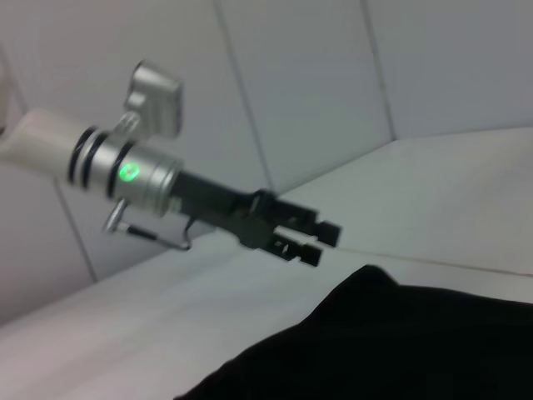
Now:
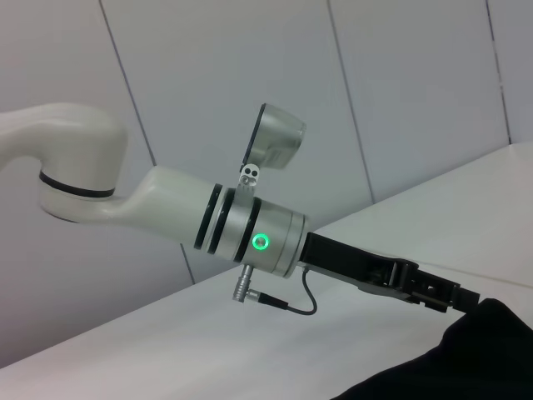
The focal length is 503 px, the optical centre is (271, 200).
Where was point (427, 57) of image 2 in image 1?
[319, 59]
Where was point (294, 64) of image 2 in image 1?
[193, 61]
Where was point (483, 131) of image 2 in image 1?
[371, 128]
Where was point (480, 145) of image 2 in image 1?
[370, 141]
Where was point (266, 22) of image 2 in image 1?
[164, 18]
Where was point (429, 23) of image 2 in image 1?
[320, 27]
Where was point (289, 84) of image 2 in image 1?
[189, 81]
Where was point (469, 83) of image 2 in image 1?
[357, 84]
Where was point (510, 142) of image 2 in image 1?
[393, 139]
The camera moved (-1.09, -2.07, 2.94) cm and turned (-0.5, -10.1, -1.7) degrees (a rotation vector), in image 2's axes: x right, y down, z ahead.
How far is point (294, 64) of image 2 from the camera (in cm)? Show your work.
Match in image 1: (193, 61)
Lens distortion: small
With the camera's turn undone = (193, 61) rotated by (0.5, 10.1, 1.7) degrees = (286, 57)
Shift in x = 286 - 294 = -8 px, too small to triangulate
Estimated depth ≈ 93.5 cm
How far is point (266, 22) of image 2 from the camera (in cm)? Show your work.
Match in image 1: (164, 18)
Lens distortion: small
With the camera's turn undone = (164, 18) rotated by (0.5, 10.1, 1.7) degrees = (259, 15)
Shift in x = 259 - 266 = -7 px, too small to triangulate
Estimated depth ≈ 90.3 cm
